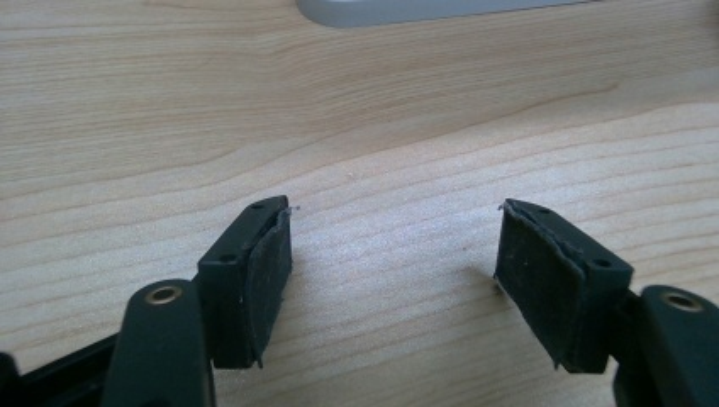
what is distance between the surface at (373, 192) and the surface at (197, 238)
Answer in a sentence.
In the real scene, the surface at (373, 192) and the surface at (197, 238) are separated by 57 mm, point to point.
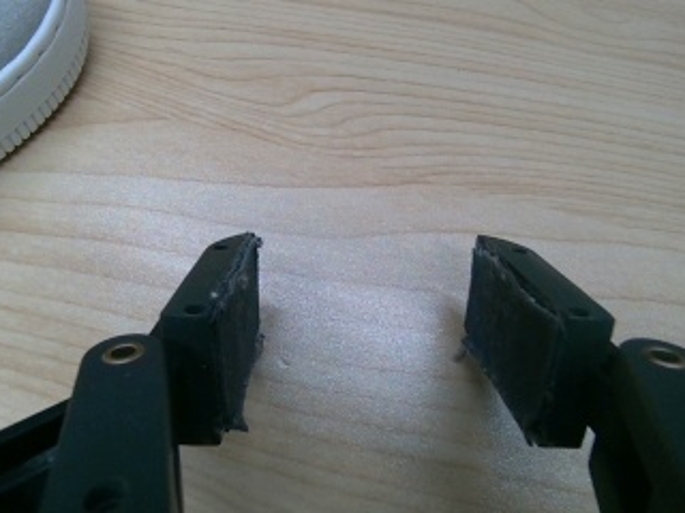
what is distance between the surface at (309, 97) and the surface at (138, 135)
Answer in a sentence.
In the real scene, the surface at (309, 97) and the surface at (138, 135) are separated by 53 mm, point to point.
